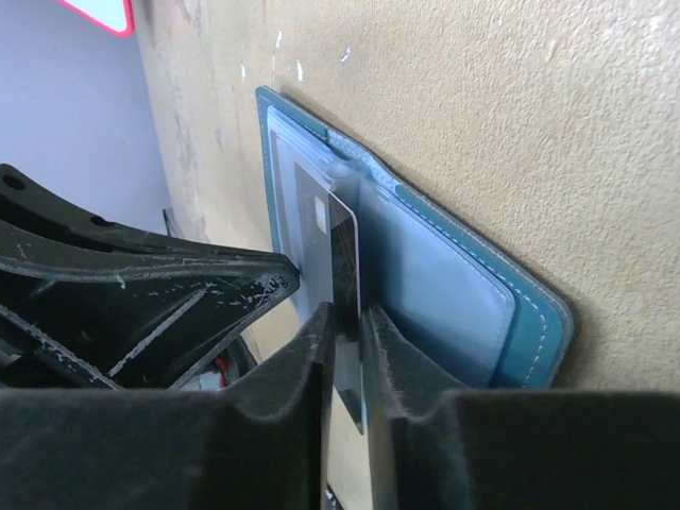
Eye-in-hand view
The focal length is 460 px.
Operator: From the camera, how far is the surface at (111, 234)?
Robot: 182 millimeters
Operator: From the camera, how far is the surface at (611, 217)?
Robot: 77 millimeters
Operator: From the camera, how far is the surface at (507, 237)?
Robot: 99 millimeters
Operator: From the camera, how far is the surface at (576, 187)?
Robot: 81 millimeters
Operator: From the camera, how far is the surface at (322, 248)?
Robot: 158 millimeters
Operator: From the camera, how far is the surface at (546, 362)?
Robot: 88 millimeters
